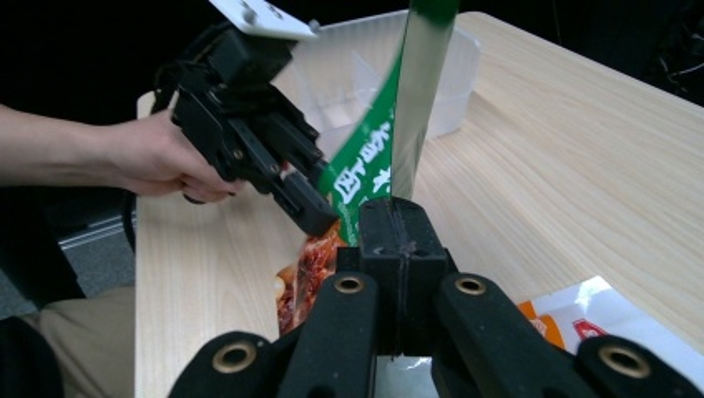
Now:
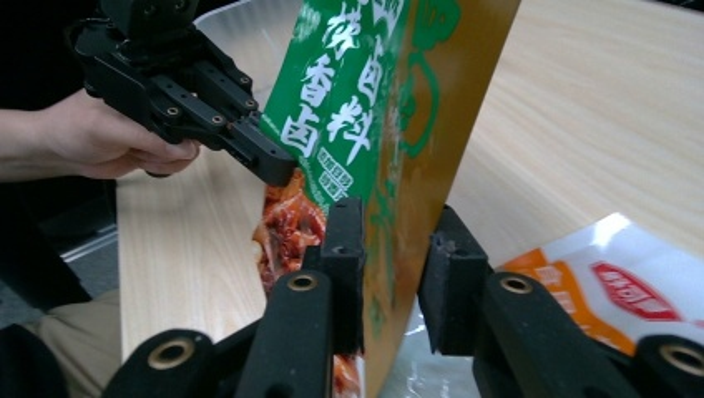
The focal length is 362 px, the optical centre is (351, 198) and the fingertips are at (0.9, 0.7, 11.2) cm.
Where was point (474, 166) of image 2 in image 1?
[474, 216]
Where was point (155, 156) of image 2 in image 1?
[204, 185]
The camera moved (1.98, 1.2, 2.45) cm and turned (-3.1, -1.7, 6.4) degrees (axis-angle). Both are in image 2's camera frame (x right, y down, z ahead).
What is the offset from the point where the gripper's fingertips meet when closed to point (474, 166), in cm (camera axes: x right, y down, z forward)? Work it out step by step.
Match in image 1: (474, 216)
Lens distortion: small
With the camera's turn undone = (474, 216) rotated by (3.1, 1.7, -6.4) degrees = (486, 182)
Parallax in y = 182 − 166 = 16 px
Pixels from centre = 182 − 198 = -16 px
Depth = (focal length × move down − pixels from centre × move ahead) / parallax = (362 × 1.2 − (-16) × 2.45) / 16 = (434.4 − (-39.2)) / 16 = 473.6 / 16 = 29.6 cm
Right of the camera = (x − centre x) × depth / focal length = (474 − 351) × 29.6 / 362 = 10.1 cm
Down from the camera = (y − centre y) × depth / focal length = (166 − 198) × 29.6 / 362 = -2.6 cm
From the fingertips = (right, down, depth) − fingertips = (10.1, -2.6, 29.6) − (0.9, 0.7, 11.2) = (9.2, -3.3, 18.4) cm
If I closed now, would that point be between the fingertips? no
